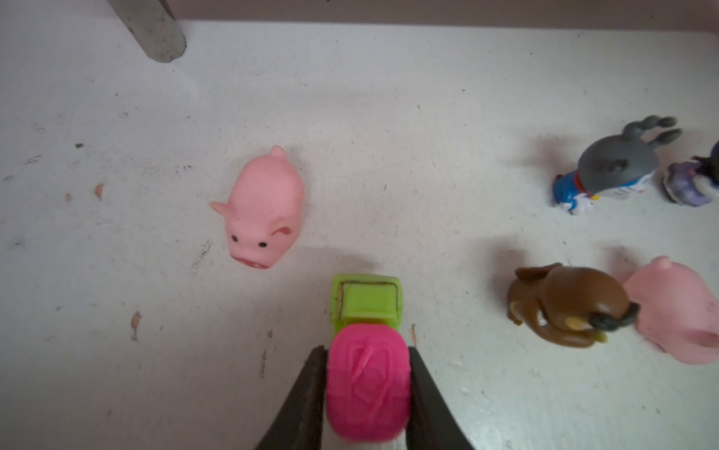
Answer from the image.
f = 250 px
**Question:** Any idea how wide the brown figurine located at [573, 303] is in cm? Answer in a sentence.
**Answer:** The real width of the brown figurine located at [573, 303] is roughly 3.0 centimeters.

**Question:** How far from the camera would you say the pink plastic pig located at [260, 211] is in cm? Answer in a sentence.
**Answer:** The pink plastic pig located at [260, 211] lies at roughly 10.3 centimeters from the camera.

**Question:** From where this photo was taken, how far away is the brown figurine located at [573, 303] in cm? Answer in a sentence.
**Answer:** The brown figurine located at [573, 303] lies at roughly 9.5 centimeters from the camera.

